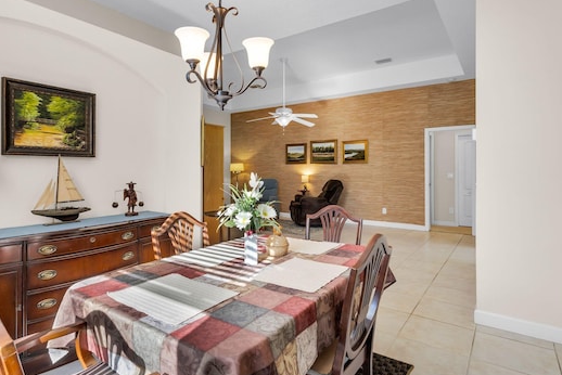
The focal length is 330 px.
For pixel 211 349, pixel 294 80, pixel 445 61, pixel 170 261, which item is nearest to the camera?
pixel 211 349

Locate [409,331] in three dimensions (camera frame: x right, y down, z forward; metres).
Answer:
(1.00, 1.13, 2.71)

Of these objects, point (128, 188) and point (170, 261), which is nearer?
point (170, 261)

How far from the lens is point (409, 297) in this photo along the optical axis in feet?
11.0

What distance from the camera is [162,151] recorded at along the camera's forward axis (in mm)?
3655

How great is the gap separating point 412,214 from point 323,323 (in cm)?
597

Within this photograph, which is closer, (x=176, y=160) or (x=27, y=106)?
(x=27, y=106)

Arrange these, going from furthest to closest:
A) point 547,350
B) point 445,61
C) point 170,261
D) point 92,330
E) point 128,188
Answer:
point 445,61, point 128,188, point 547,350, point 170,261, point 92,330

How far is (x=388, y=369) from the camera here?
2193 mm

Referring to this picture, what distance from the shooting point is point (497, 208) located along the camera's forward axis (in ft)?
8.98

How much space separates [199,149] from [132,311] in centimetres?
276

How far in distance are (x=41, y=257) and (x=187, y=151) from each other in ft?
6.20

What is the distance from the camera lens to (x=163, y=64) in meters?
3.48

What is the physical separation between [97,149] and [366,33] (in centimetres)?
417

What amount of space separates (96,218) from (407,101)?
20.2 ft

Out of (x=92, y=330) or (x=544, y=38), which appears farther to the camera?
(x=544, y=38)

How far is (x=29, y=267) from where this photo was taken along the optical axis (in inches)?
85.0

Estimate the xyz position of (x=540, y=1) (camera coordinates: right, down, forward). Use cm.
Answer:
(190, -137, 248)

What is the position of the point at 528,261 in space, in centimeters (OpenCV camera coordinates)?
(186, 55, 264)

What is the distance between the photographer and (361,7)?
3.35 m

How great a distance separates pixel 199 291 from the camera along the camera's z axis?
146 cm

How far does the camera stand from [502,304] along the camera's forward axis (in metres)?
2.76

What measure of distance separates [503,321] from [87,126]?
154 inches
